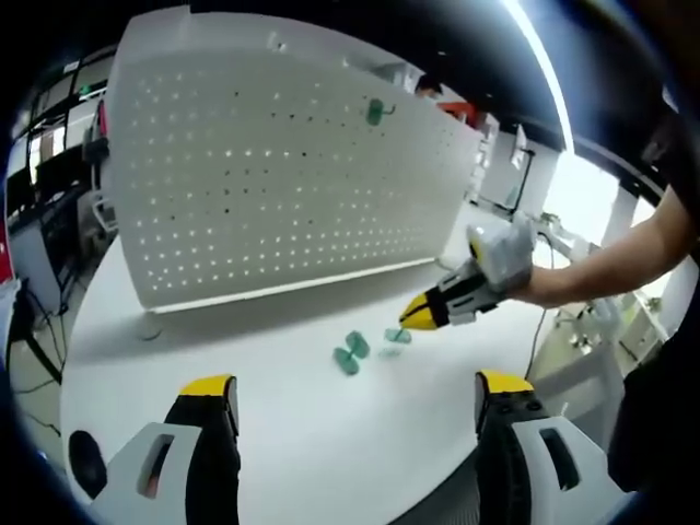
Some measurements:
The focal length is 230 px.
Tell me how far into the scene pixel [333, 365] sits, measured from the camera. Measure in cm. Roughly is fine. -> 29
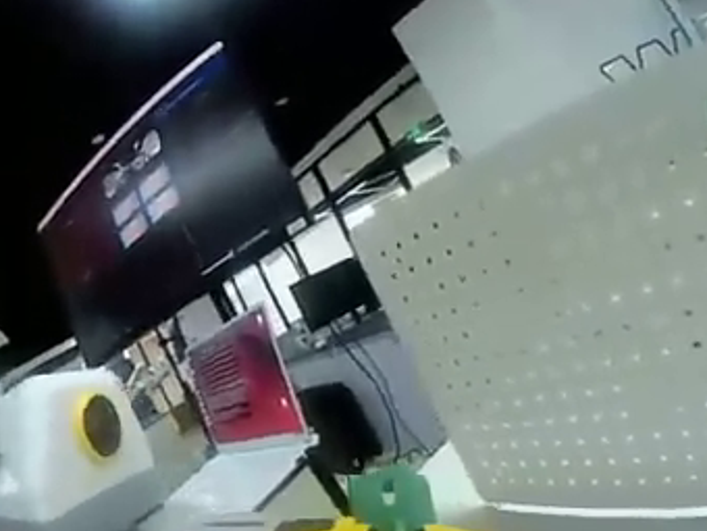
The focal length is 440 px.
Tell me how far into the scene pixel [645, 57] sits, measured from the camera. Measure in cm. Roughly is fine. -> 194
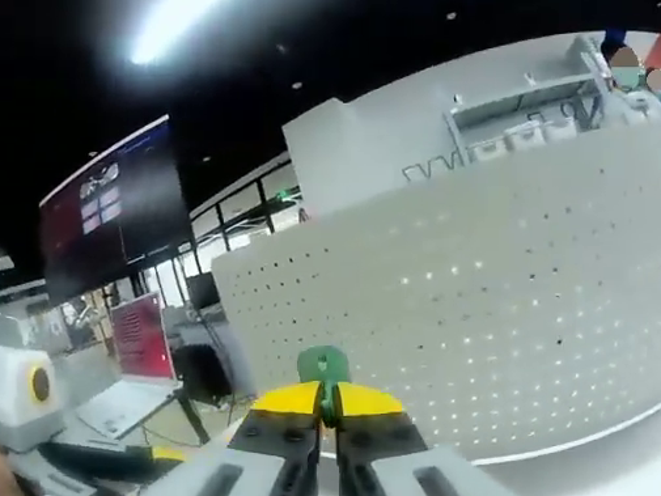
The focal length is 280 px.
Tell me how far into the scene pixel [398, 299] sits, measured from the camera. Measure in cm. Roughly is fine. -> 28
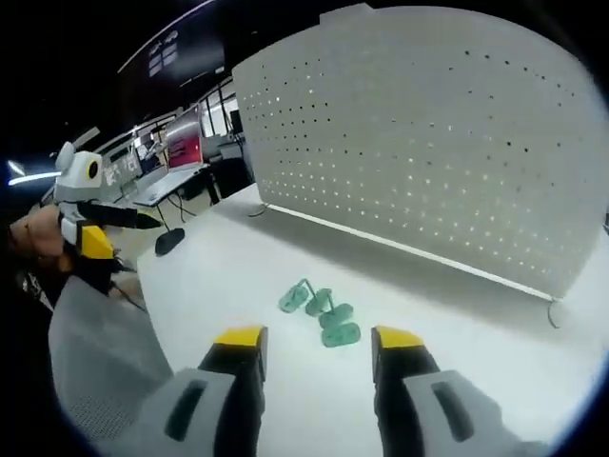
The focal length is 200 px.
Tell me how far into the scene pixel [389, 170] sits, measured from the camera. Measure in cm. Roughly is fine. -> 26
